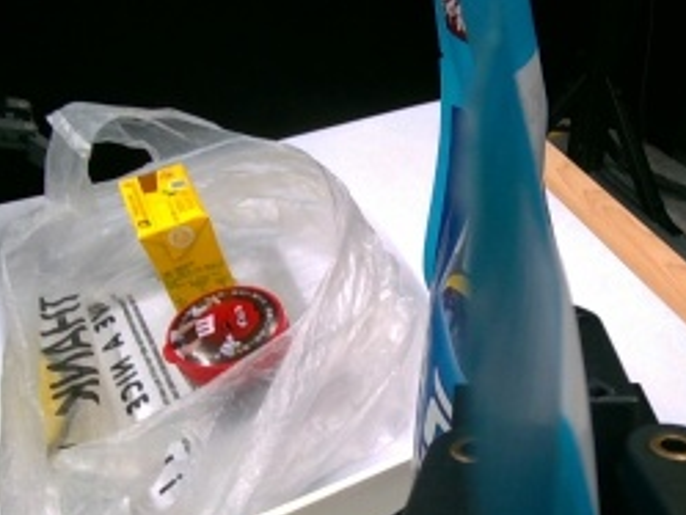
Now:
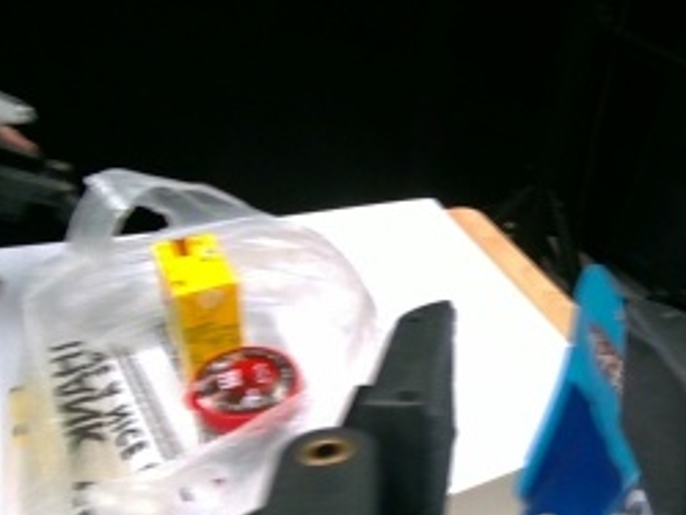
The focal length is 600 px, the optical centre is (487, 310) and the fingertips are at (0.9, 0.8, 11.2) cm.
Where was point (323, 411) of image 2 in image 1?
[301, 354]
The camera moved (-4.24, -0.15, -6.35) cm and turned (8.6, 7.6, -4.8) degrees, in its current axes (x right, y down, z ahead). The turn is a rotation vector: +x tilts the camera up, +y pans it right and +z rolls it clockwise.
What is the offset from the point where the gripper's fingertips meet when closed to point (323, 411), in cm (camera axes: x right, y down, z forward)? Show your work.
In image 1: (301, 354)
Lens distortion: small
With the camera's turn undone = (301, 354) rotated by (-8.6, -7.6, 4.8) degrees = (197, 431)
Parallax in x = 197 - 323 = -126 px
Pixels from centre = 197 - 487 = -290 px
Depth = (focal length * move right - pixels from centre * move ahead) / parallax = (600 * (-4.24) - (-290) * (-6.35)) / (-126) = (-2544 - 1841.5) / (-126) = -4385.5 / (-126) = 34.8 cm
Right of the camera = (x - centre x) * depth / focal length = (323 - 487) * 34.8 / 600 = -9.5 cm
Down from the camera = (y - centre y) * depth / focal length = (411 - 310) * 34.8 / 600 = 5.9 cm
From the fingertips = (right, down, depth) - fingertips = (-9.5, 5.9, 34.8) - (0.9, 0.8, 11.2) = (-10.4, 5.1, 23.6) cm
Would the fingertips close on that exact spot? no
